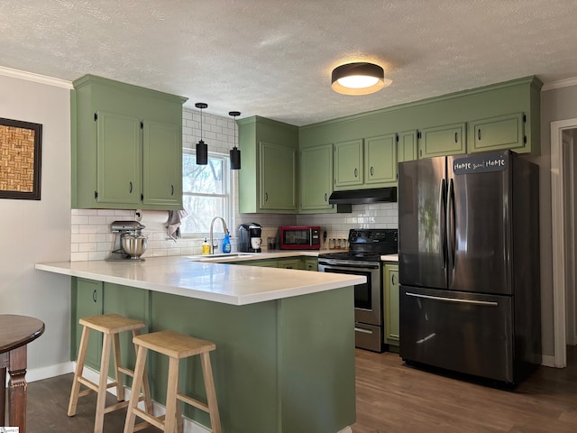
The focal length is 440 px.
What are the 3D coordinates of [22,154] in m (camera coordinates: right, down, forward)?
(-2.04, -0.47, 3.41)

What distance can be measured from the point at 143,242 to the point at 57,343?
1.05 metres

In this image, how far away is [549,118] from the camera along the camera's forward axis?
3.75 metres

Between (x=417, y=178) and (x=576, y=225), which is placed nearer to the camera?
(x=417, y=178)

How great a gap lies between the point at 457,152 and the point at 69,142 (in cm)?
336

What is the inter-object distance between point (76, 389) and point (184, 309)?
3.24ft

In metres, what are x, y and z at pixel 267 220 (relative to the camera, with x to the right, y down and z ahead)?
(-0.26, 0.05, 5.38)

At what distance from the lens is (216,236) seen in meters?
4.88

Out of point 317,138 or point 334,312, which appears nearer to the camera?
point 334,312

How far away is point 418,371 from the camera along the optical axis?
3623 mm

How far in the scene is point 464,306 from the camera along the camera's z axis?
3.36m

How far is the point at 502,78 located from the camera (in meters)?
3.61

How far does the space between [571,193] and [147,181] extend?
4059 mm

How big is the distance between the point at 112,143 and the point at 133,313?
1493mm

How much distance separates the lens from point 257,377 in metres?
2.13

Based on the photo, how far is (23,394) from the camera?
1.68 m

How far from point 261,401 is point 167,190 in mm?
2439

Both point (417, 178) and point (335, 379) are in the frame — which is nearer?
point (335, 379)

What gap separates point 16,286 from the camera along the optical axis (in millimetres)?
3375

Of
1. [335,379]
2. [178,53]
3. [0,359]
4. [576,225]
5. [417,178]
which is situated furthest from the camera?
[576,225]

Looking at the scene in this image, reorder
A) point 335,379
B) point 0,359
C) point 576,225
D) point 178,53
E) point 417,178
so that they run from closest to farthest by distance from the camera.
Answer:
point 0,359
point 335,379
point 178,53
point 417,178
point 576,225

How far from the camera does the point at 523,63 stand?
3.27 metres

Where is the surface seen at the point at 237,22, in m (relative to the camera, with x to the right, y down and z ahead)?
(-0.30, -1.13, 2.59)
